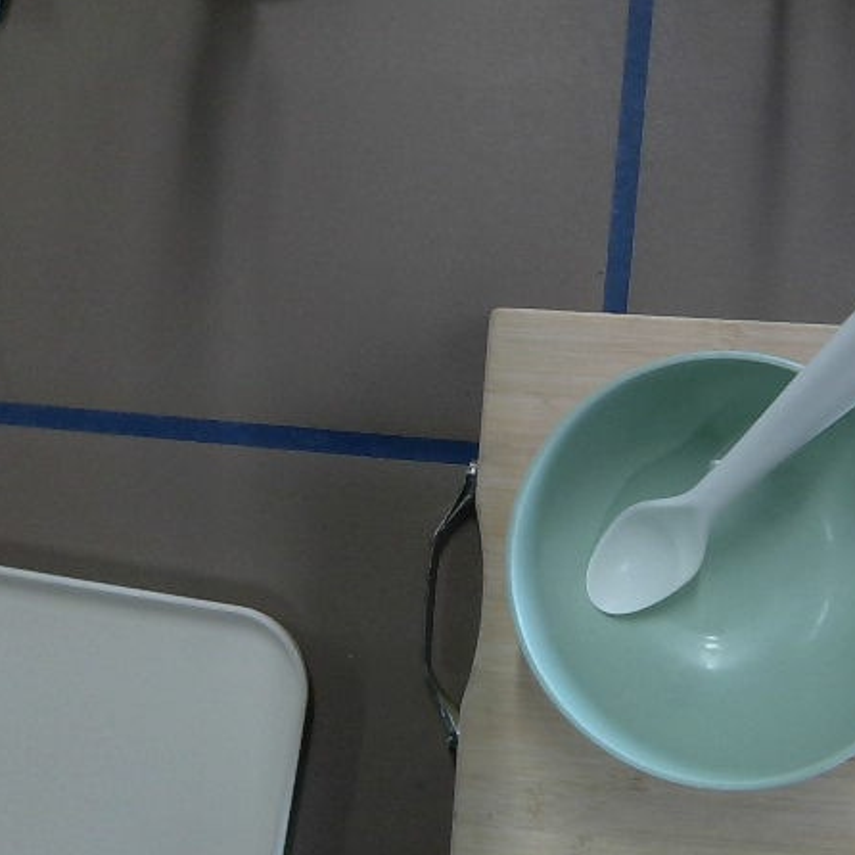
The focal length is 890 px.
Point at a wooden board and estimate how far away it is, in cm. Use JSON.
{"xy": [558, 821], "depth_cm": 34.6}
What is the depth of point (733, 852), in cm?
34.3
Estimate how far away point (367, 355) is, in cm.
37.7
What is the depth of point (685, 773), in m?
0.27
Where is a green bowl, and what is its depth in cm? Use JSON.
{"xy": [771, 668], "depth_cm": 31.1}
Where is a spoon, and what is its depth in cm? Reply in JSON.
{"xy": [652, 547], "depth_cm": 31.4}
